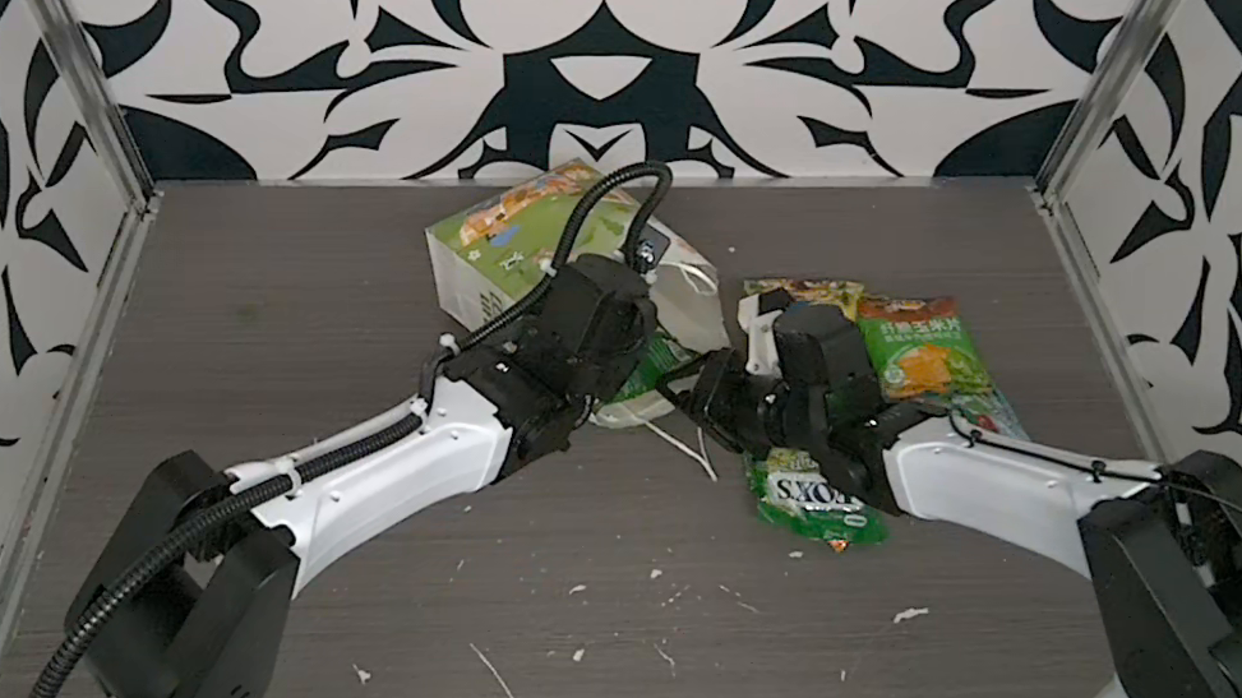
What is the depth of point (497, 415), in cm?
60.6
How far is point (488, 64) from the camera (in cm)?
114.9
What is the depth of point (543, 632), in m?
0.880
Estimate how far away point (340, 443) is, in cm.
53.7
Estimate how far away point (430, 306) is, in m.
1.080
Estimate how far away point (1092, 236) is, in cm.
122.3
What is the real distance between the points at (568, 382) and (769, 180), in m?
0.708
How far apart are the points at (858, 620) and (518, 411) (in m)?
0.467
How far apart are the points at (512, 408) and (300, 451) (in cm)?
14.7
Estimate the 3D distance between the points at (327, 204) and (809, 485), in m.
0.690
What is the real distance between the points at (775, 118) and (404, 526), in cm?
81.7
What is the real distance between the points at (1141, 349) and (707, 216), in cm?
52.8
